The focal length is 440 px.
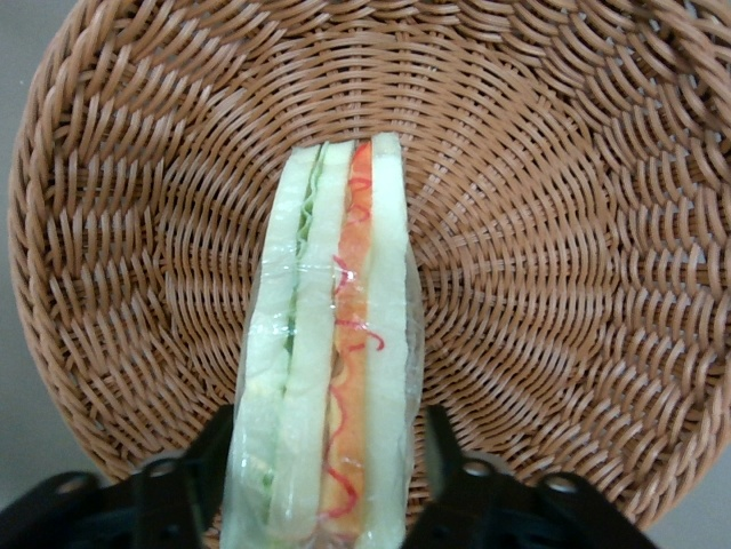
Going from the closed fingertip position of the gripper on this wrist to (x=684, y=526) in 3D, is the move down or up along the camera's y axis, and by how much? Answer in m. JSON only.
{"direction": "down", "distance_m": 0.083}

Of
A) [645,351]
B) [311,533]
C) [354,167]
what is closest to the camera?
[311,533]

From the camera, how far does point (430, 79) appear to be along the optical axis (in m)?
0.189

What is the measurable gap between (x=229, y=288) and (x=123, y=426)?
0.078 metres

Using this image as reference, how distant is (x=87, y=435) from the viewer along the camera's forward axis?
0.191m

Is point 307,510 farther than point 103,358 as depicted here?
No

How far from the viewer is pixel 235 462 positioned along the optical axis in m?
0.120

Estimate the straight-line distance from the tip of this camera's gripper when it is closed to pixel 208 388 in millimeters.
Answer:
97

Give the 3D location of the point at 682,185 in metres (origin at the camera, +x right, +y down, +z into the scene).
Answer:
(0.117, -0.035, 0.164)

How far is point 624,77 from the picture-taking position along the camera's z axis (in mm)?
161

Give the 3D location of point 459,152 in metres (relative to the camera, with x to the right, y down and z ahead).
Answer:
(0.040, -0.056, 0.193)

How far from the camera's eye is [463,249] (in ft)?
0.664

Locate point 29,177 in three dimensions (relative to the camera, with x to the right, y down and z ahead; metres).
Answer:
(-0.131, -0.040, 0.170)

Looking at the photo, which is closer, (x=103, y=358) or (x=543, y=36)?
(x=543, y=36)

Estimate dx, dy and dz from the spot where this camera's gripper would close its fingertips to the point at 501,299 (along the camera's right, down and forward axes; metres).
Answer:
(0.074, -0.044, 0.041)

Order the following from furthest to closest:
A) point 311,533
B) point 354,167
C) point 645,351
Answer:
point 645,351 > point 354,167 > point 311,533

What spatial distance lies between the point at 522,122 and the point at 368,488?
0.155m

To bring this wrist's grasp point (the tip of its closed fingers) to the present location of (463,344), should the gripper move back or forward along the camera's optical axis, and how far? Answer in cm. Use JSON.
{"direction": "forward", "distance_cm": 4.8}

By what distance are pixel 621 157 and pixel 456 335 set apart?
0.104 meters

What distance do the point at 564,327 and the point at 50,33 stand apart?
274 mm

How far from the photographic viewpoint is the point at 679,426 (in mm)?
173

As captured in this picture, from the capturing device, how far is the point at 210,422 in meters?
0.140

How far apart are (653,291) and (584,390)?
2.27 inches

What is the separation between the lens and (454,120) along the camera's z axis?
191mm

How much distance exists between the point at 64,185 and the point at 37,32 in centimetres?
8.8

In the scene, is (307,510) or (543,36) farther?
(543,36)

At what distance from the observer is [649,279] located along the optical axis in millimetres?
187
